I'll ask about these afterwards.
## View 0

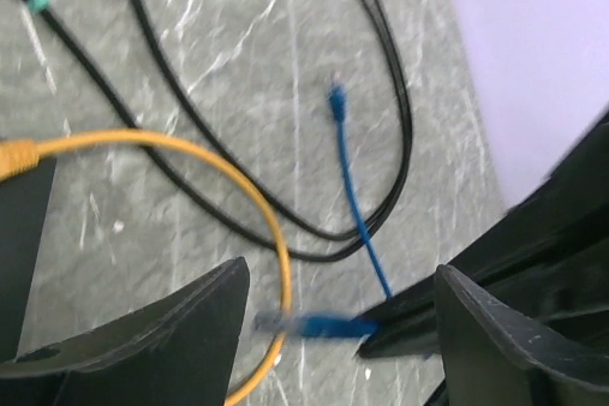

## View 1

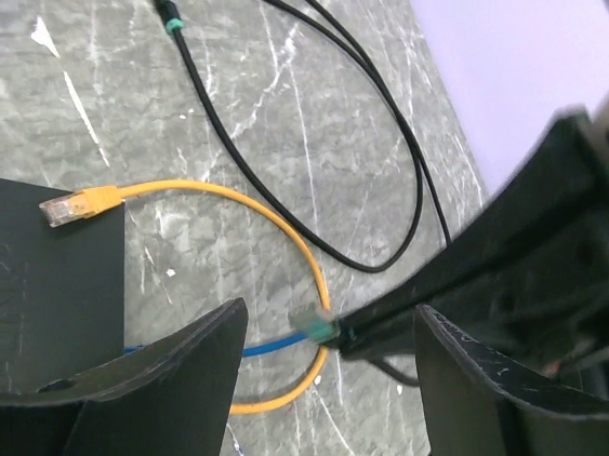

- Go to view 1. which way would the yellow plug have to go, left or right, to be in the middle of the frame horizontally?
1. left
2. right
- 2
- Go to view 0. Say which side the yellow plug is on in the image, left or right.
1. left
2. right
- 1
